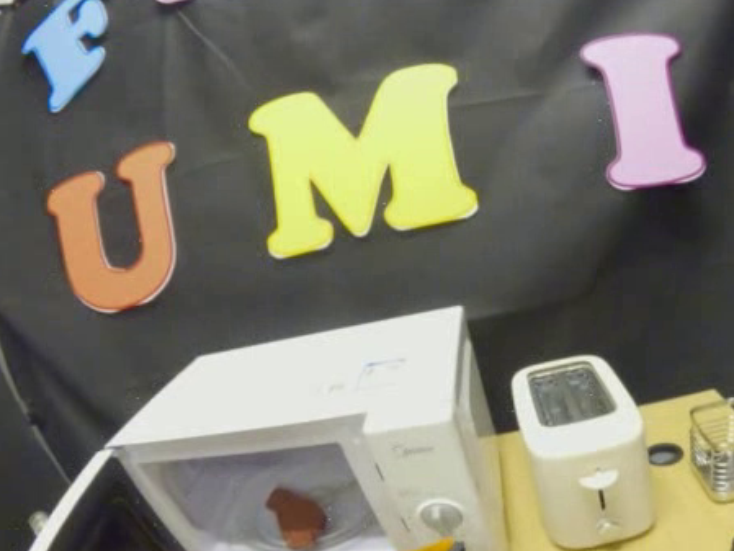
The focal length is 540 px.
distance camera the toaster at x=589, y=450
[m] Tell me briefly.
In this image, the depth of the toaster at x=589, y=450 is roughly 0.445 metres.
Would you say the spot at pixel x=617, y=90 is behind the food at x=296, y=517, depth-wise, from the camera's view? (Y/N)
Y
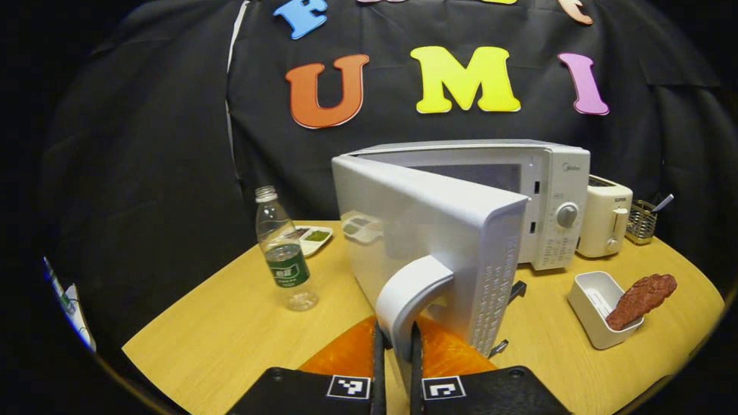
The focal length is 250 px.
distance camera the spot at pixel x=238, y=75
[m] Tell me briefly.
In this image, the depth of the spot at pixel x=238, y=75 is roughly 0.719 metres.
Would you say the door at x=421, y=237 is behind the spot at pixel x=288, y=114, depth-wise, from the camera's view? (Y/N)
N
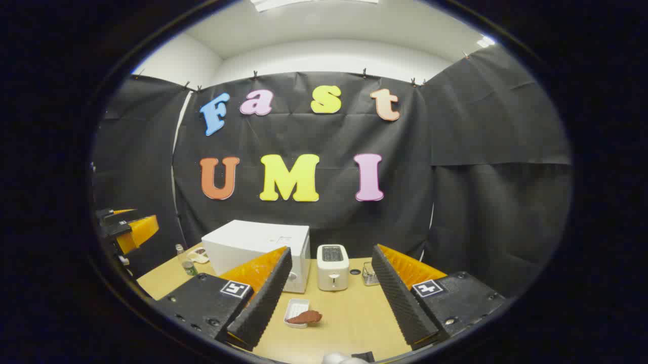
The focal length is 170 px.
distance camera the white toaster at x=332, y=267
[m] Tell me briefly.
In this image, the depth of the white toaster at x=332, y=267 is roughly 0.535 metres.
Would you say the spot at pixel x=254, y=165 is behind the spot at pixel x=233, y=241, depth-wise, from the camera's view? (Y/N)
Y
